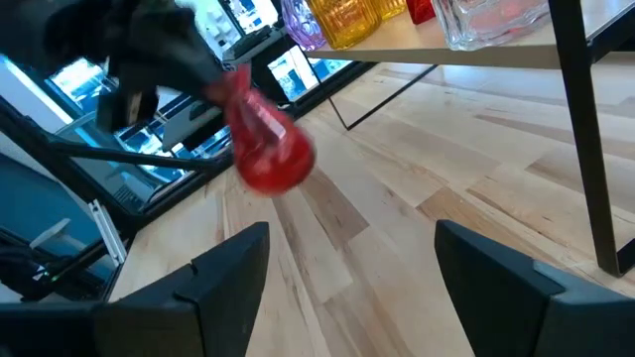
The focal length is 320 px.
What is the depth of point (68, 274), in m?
0.718
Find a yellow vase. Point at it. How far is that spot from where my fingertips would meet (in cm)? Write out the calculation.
Where the fingertips would meet: pixel (354, 234), depth ≈ 10.9 cm
Yellow vase: pixel (349, 19), depth ≈ 31.2 cm
Ahead = object depth − fingertip depth = 31.2 − 10.9 = 20.3 cm
Right of the fingertips ≈ 1.5 cm
Down from the fingertips ≈ -17.5 cm
Distance = √(ahead² + right² + down²) = √(20.3² + 1.5² + (-17.5)²) = 26.8 cm
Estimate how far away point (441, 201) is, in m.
0.306
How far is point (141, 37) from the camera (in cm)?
23.0
